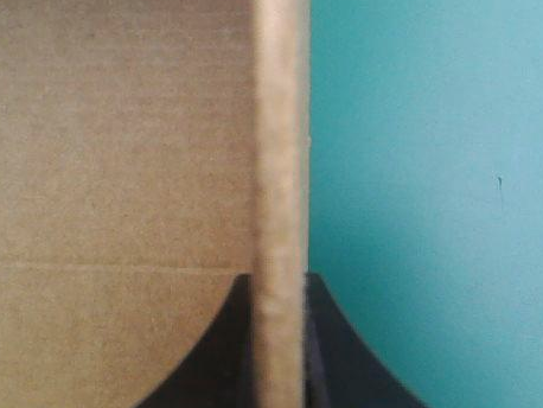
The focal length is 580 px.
- Is point 400,147 farther from the camera than point 218,377? True or false?
- true
- What distance separates point 408,362 from point 218,377?
- Straight line: 0.225 metres.
- Tell me how far into the scene point 521,63 sits, measured from the camera.
- 0.307 metres.
- Calculate the distance from point 336,204 to point 423,227.
- Close to 0.047 metres.
- camera to point 402,263 distance pls
- Close to 0.300 metres.
- What distance separates point 423,227 from the camera?
- Approximately 0.301 metres.
